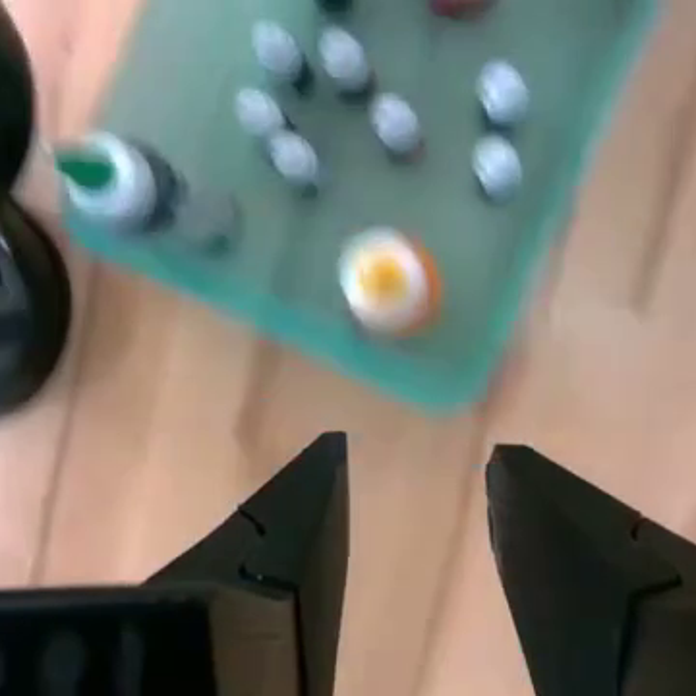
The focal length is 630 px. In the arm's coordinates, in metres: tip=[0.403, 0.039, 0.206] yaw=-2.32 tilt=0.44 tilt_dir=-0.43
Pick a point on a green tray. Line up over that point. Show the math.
Green tray: at (571, 39)
Where the gripper would land: (451, 419)
Error right in the image ≈ 0.057 m
Error up in the image ≈ 0.175 m
Image right, in the arm's axes = (cos(yaw), sin(yaw)) = (cos(-2.32), sin(-2.32)) = (-0.681, -0.732)
Image up, in the arm's axes = (-sin(yaw), cos(yaw)) = (0.732, -0.681)
Move = error right · image right + error up · image up = 0.057 · (-0.681, -0.732) + 0.175 · (0.732, -0.681) = (0.089, -0.161) m
Target = tip + move = (0.403, 0.039) + (0.089, -0.161) = (0.492, -0.122) m
Length of the move = √(0.089² + (-0.161)²) = 0.184 m
Lined up already (within 0.02 m)? 0.184 ≥ 0.02, so no
